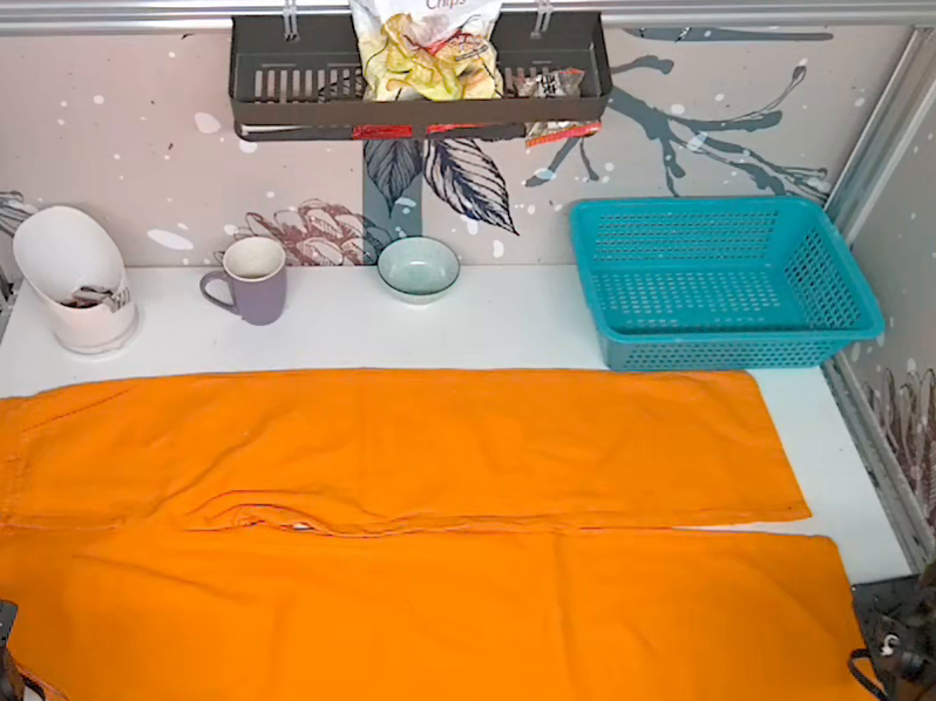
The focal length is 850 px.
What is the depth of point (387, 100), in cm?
88.0
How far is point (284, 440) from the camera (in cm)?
104.4
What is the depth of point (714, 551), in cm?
95.2
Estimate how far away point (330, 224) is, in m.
1.230
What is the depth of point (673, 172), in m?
1.183
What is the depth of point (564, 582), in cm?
92.3
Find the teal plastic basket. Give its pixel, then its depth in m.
(704, 281), 1.236 m
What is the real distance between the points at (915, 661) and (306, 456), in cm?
64.2
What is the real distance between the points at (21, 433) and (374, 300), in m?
0.494
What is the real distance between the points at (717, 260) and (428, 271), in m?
0.424
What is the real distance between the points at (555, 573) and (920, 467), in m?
0.499
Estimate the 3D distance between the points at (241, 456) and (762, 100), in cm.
80.1
